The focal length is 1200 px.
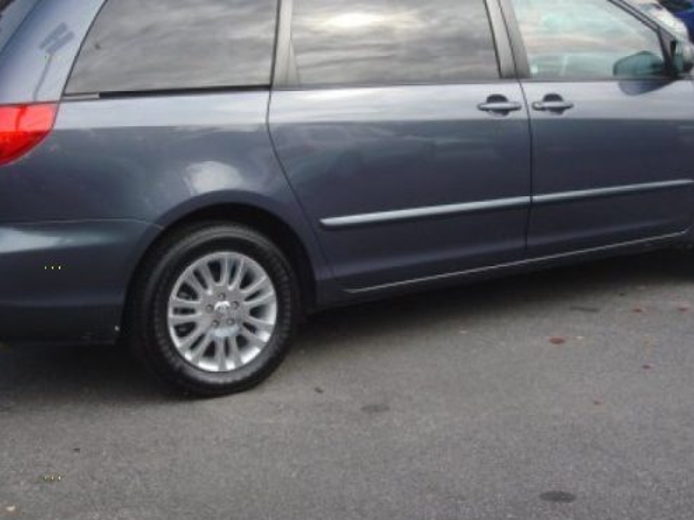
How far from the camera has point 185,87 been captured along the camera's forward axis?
4880 millimetres

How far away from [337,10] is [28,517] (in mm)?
2562

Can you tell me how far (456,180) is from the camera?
5459 millimetres

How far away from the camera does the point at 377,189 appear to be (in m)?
5.26

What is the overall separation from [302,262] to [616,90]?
1.93m

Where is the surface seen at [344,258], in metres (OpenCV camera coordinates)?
(-0.01, -0.01, 5.25)

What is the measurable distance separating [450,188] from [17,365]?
2169 millimetres

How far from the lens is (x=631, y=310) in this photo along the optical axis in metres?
6.13

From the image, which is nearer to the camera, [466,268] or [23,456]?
[23,456]

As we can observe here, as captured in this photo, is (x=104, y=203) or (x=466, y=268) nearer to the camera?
(x=104, y=203)

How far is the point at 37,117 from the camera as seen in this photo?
4566 mm

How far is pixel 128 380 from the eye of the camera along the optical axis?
531 centimetres

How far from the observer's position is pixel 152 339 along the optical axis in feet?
15.8

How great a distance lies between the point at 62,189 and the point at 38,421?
97 cm

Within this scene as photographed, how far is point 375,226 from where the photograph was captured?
17.3ft

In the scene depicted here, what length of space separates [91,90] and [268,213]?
35.3 inches

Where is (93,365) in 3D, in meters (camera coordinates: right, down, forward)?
(-1.17, 0.49, 5.54)

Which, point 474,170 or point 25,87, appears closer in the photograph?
point 25,87

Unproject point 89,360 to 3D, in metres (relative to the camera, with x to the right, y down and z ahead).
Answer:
(-1.21, 0.47, 5.61)

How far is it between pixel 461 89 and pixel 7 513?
109 inches

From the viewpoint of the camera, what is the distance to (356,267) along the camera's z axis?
17.4 ft
